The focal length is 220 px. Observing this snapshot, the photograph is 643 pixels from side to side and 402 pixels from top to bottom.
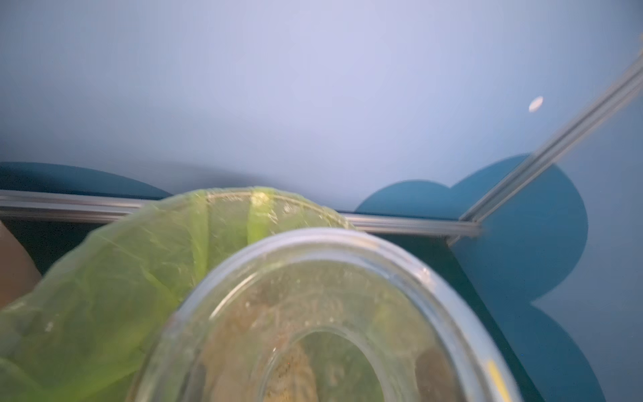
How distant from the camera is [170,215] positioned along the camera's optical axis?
6.56 inches

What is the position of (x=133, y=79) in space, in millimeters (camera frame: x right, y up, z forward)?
(-225, 156, 276)

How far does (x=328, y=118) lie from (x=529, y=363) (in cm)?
75.0

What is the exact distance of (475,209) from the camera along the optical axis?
664 mm

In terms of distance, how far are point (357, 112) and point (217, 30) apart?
0.22 metres

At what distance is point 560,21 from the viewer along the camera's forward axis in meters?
0.32

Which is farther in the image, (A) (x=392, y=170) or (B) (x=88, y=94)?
(A) (x=392, y=170)

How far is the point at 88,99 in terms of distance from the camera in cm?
28.0

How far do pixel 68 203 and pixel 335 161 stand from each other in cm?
43.9

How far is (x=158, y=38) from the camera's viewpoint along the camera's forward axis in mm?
254

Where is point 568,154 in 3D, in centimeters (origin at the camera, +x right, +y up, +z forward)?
(57.7, 13.2, 51.6)

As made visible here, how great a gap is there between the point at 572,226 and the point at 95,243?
31.56 inches

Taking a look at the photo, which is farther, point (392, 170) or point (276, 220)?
point (392, 170)

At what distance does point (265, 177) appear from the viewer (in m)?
0.44

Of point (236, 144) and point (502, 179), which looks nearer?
point (236, 144)

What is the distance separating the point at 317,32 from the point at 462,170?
0.45 m

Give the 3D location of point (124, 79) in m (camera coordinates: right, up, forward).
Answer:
(-0.234, 0.155, 0.274)

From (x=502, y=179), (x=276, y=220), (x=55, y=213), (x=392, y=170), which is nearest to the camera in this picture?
(x=276, y=220)

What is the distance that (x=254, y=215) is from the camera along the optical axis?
8.11 inches

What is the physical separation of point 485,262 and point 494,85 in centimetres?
48.5

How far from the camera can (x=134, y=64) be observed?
266 millimetres

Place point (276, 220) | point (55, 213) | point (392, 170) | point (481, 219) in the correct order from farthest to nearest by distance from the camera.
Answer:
1. point (481, 219)
2. point (392, 170)
3. point (55, 213)
4. point (276, 220)

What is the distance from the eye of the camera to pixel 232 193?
20.3cm
